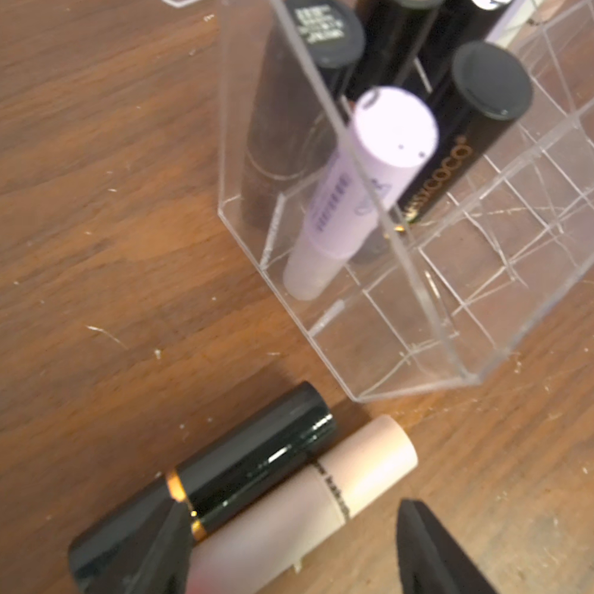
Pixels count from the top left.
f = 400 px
Setting something down next to the pink tube located at (360,468) but not between the pink tube located at (360,468) and the black tube located at (260,449), which side of the pink tube located at (360,468) should it go, right or left?
[A] left [B] right
Answer: B
If the black tube located at (260,449) were moved halfway toward the pink tube located at (360,468), would it then be right of the pink tube located at (360,468) in the camera's view?
[A] yes [B] no
Answer: B
